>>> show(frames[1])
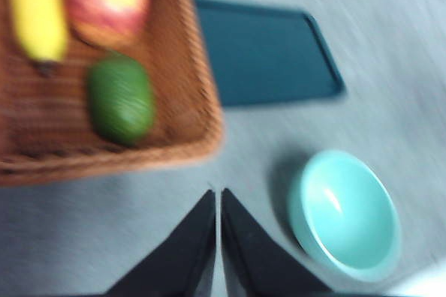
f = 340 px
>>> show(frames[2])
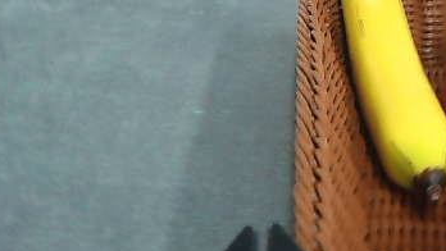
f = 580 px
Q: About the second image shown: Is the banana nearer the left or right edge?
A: right
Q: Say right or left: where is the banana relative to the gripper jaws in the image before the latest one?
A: left
